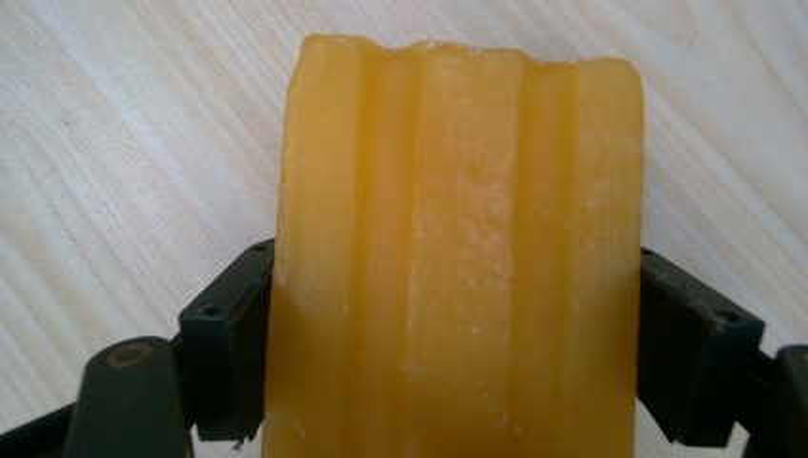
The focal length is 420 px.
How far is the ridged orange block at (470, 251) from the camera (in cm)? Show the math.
True size ≈ 6.3 cm
Edge pixels: (275, 245), (639, 257)
Size in pixels = √((639 − 275)² + (257 − 245)²) = 364 px
Distance = focal length × true size / size in pixels = 420 × 6.3 / 364 = 7.3 cm
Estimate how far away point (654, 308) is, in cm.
7.4
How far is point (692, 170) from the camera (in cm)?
11.5
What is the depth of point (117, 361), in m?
0.061
